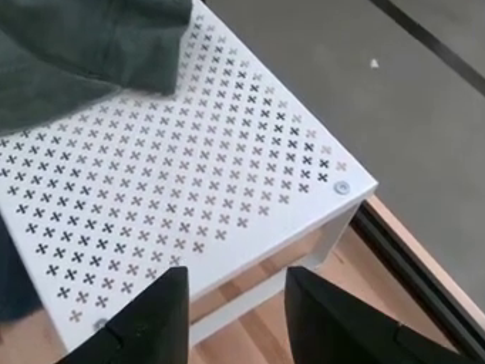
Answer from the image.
Q1. If something struck the hat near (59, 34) on its right as seen in the photo, would the hat move toward the middle or the edge of the frame?
A. the middle B. the edge
A1. B.

Q2. Which direction, left or right, do you sweep the hat to get it farther from the gripper, as the camera sees it?
A. right B. left
A2. B.

